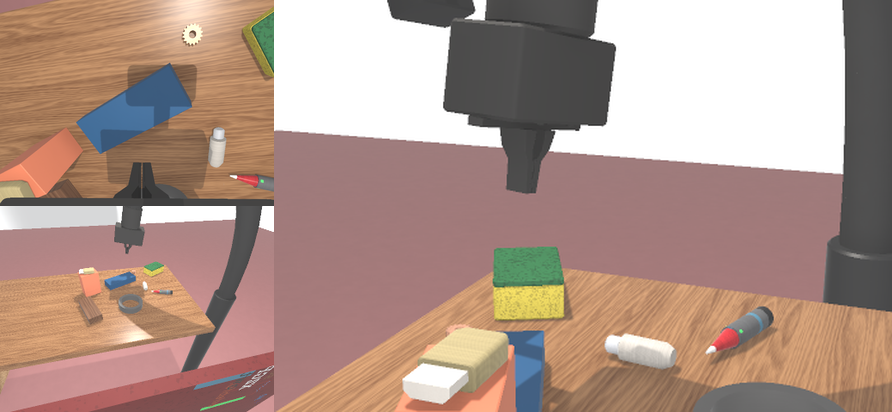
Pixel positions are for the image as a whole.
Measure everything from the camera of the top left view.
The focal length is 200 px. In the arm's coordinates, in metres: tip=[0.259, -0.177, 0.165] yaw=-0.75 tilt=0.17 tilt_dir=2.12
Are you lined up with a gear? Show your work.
Gear: pixel (197, 34)
Where the gripper would land: (158, 113)
Offset right in the picture: about 0.038 m
Offset up in the picture: about 0.090 m
Picture right, in the arm's axes = (cos(yaw), sin(yaw)) = (cos(-0.75), sin(-0.75)) = (0.732, -0.682)
Picture up, in the arm's axes = (-sin(yaw), cos(yaw)) = (0.682, 0.732)
Move = offset right * picture right + offset up * picture up = 0.038 * (0.732, -0.682) + 0.090 * (0.682, 0.732) = (0.089, 0.040) m
Goal = tip + move = (0.259, -0.177) + (0.089, 0.040) = (0.348, -0.137) m
Distance to move = sqrt(0.089^2 + 0.040^2) = 0.098 m
Lined up (within 0.02 m)? 0.098 >= 0.02, so no
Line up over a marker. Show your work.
Marker: pixel (271, 184)
Where the gripper would land: (158, 113)
Offset right in the picture: about 0.161 m
Offset up in the picture: about -0.096 m
Picture right, in the arm's axes = (cos(yaw), sin(yaw)) = (cos(-0.75), sin(-0.75)) = (0.732, -0.682)
Picture up, in the arm's axes = (-sin(yaw), cos(yaw)) = (0.682, 0.732)
Move = offset right * picture right + offset up * picture up = 0.161 * (0.732, -0.682) + (-0.096) * (0.682, 0.732) = (0.052, -0.180) m
Goal = tip + move = (0.259, -0.177) + (0.052, -0.180) = (0.311, -0.357) m
Distance to move = sqrt(0.052^2 + (-0.180)^2) = 0.187 m
Lined up before moving (within 0.02 m)? 0.187 >= 0.02, so no
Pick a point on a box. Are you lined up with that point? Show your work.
Box: pixel (41, 163)
Where the gripper would land: (158, 113)
Offset right in the picture: about -0.135 m
Offset up in the picture: about -0.056 m
Picture right, in the arm's axes = (cos(yaw), sin(yaw)) = (cos(-0.75), sin(-0.75)) = (0.732, -0.682)
Picture up, in the arm's axes = (-sin(yaw), cos(yaw)) = (0.682, 0.732)
Move = offset right * picture right + offset up * picture up = -0.135 * (0.732, -0.682) + (-0.056) * (0.682, 0.732) = (-0.137, 0.051) m
Goal = tip + move = (0.259, -0.177) + (-0.137, 0.051) = (0.122, -0.126) m
Distance to move = sqrt((-0.137)^2 + 0.051^2) = 0.146 m
Lined up (within 0.02 m)? 0.146 >= 0.02, so no
